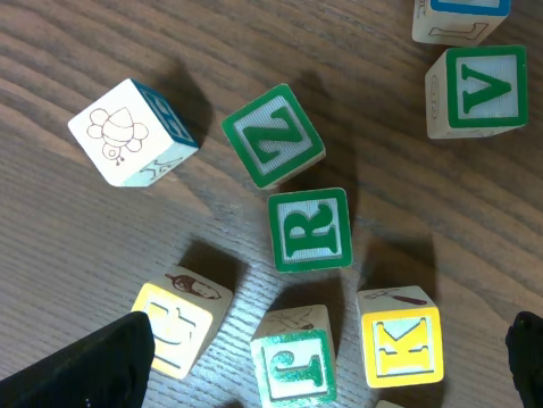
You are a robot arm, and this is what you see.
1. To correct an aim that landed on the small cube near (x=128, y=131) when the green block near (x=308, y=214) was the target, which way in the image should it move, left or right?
right
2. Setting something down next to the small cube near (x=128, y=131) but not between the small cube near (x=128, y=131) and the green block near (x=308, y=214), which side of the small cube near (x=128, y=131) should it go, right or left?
left
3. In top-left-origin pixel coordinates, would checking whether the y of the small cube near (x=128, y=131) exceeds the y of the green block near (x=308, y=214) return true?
no
